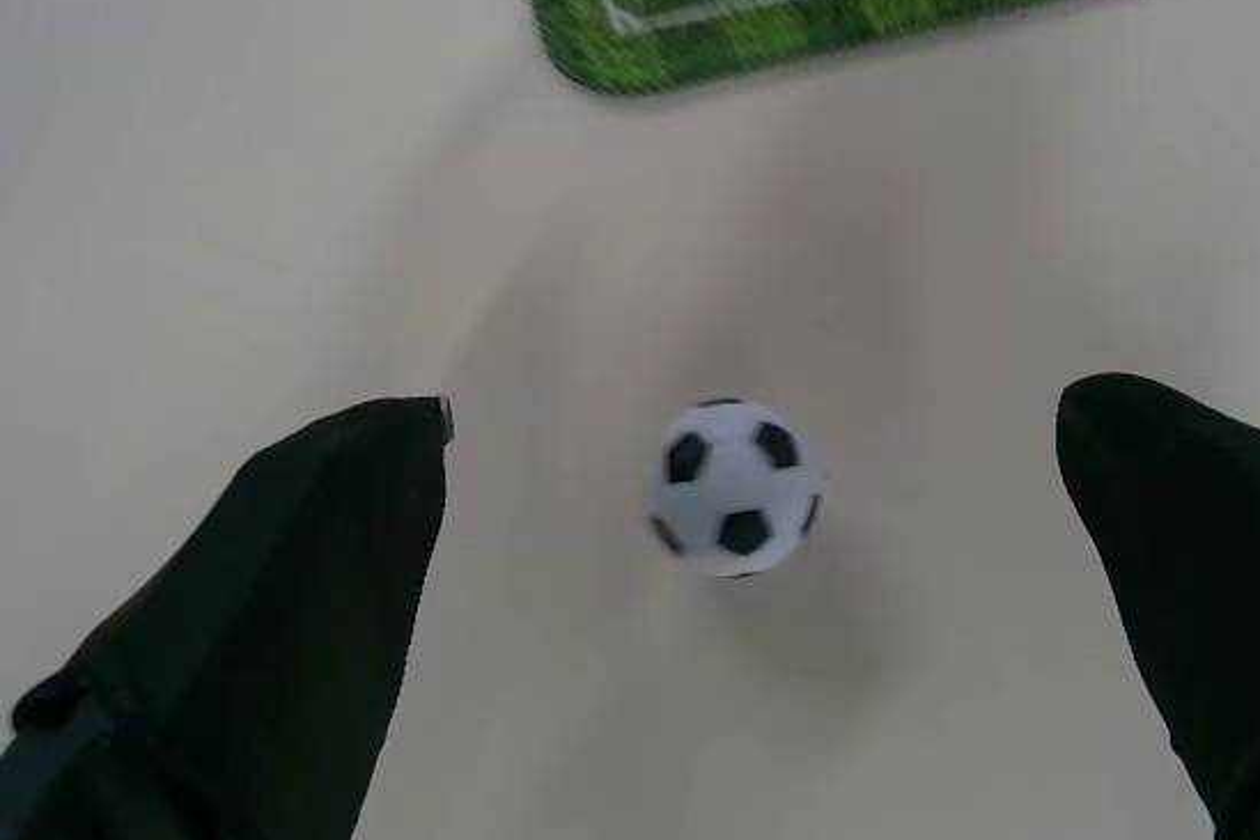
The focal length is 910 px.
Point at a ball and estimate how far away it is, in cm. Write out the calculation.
Pixel: (735, 487)
Edge pixels: (713, 574), (761, 404)
Span in the image = √((761 − 713)² + (574 − 404)²) = 177 px
True span ≈ 2.2 cm
Depth = focal length × true span / span in the image = 910 × 2.2 / 177 = 11.3 cm
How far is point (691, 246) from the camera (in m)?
0.15
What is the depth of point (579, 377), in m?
0.14
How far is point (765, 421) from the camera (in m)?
0.12
